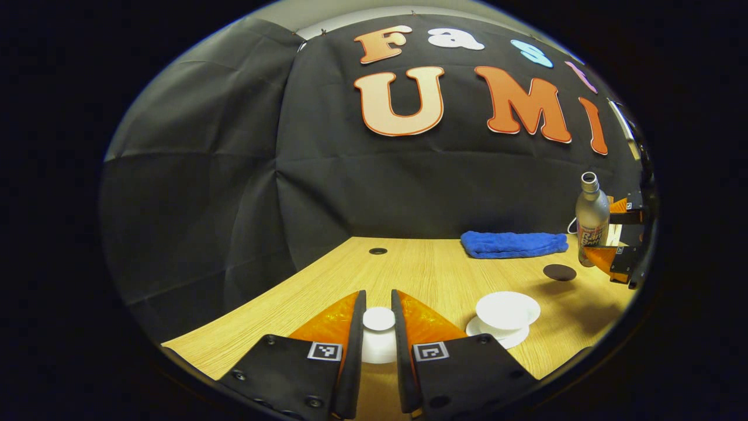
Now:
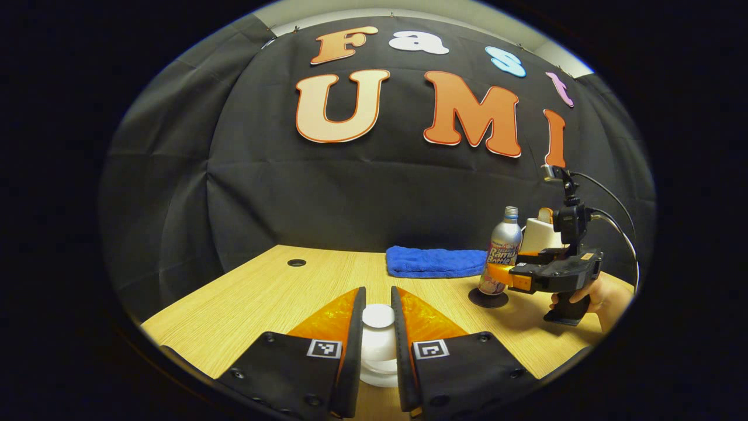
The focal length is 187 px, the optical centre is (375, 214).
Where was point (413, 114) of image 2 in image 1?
[474, 107]
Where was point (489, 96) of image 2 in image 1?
[533, 87]
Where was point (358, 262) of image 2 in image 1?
[437, 248]
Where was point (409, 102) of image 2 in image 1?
[468, 95]
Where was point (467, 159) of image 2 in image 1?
[528, 146]
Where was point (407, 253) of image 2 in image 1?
[483, 237]
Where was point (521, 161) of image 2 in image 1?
[572, 146]
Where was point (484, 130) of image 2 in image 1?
[537, 118]
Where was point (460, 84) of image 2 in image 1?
[507, 77]
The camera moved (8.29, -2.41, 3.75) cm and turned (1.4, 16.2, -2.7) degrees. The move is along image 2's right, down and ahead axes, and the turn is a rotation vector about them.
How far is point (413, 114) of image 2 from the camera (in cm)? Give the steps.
Match in image 1: (474, 107)
Lens distortion: too large to triangulate
Estimated depth ≈ 50.5 cm
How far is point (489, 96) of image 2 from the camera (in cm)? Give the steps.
Match in image 1: (533, 87)
Lens distortion: too large to triangulate
Estimated depth ≈ 44.1 cm
